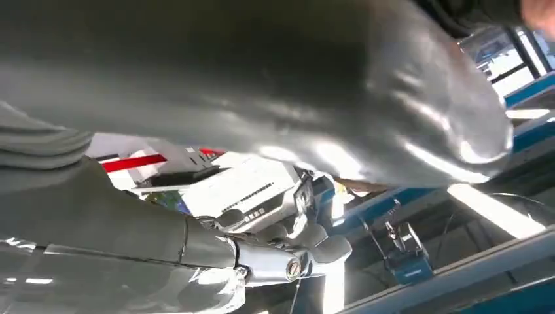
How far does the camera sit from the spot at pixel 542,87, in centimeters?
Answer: around 417.5 cm
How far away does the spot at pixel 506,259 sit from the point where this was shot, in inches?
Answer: around 80.5 in
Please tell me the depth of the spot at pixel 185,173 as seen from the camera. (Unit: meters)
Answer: around 1.350 m
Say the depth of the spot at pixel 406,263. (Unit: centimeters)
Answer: around 205.7 cm
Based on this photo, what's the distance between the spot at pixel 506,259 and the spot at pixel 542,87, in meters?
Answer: around 3.589 m
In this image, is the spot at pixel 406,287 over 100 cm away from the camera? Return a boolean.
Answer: true
